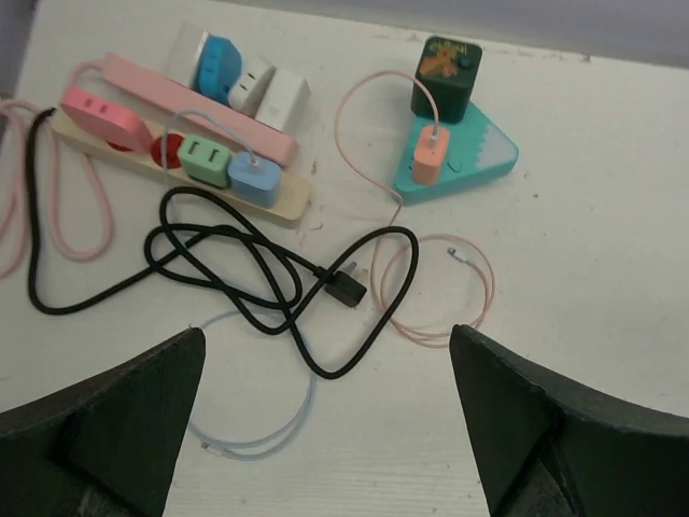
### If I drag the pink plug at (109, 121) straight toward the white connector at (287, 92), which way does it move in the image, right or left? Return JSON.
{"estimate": "right"}

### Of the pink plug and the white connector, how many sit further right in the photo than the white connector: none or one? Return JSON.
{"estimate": "none"}

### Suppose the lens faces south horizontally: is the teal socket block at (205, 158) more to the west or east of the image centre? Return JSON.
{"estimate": "east"}

